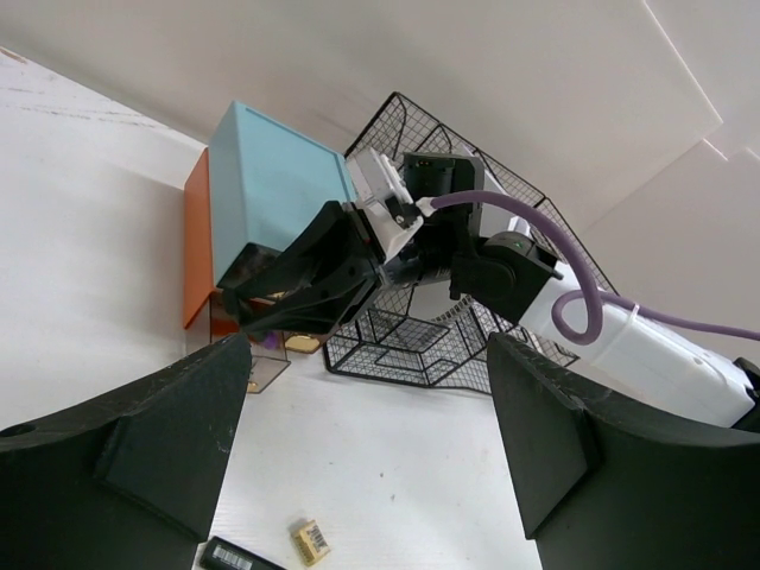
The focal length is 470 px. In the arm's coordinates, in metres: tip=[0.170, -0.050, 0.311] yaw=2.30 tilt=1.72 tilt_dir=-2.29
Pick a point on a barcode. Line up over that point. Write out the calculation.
Barcode: at (220, 552)
Going straight down, the gripper lands: below the image
Gap right in the image ≈ 0.078 m
Gap up in the image ≈ 0.041 m
Image right, in the arm's axes = (cos(yaw), sin(yaw)) = (cos(2.30), sin(2.30)) = (-0.666, 0.746)
Image up, in the arm's axes = (-sin(yaw), cos(yaw)) = (-0.746, -0.666)
Move = gap right · image right + gap up · image up = 0.078 · (-0.666, 0.746) + 0.041 · (-0.746, -0.666) = (-0.083, 0.031) m
Goal = tip + move = (0.170, -0.050) + (-0.083, 0.031) = (0.087, -0.019) m
Distance to move = √((-0.083)² + 0.031²) = 0.089 m
Lined up before moving (within 0.02 m)? 0.089 ≥ 0.02, so no
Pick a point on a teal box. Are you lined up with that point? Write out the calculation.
Teal box: at (273, 177)
Going straight down, the gripper lands: below the image
Gap right in the image ≈ -0.015 m
Gap up in the image ≈ 0.348 m
Image right, in the arm's axes = (cos(yaw), sin(yaw)) = (cos(2.30), sin(2.30)) = (-0.666, 0.746)
Image up, in the arm's axes = (-sin(yaw), cos(yaw)) = (-0.746, -0.666)
Move = gap right · image right + gap up · image up = -0.015 · (-0.666, 0.746) + 0.348 · (-0.746, -0.666) = (-0.250, -0.243) m
Goal = tip + move = (0.170, -0.050) + (-0.250, -0.243) = (-0.080, -0.293) m
Distance to move = √((-0.250)² + (-0.243)²) = 0.349 m
Lined up (within 0.02 m)? 0.349 ≥ 0.02, so no
